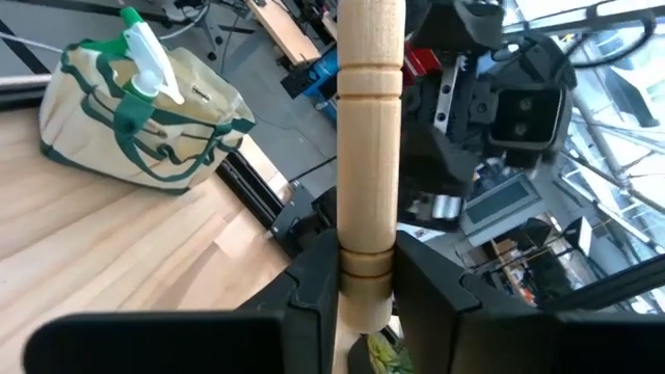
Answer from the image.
distance camera to the spot at x=592, y=104 (millimetres) ... 3971
the spot at x=587, y=21 ↔ the spot at x=556, y=115 distance (millimetres) ... 3115
lens-to-spot at x=176, y=284 distance (millimetres) ... 397
the spot at x=587, y=21 distance from lens (millimetres) ... 2507
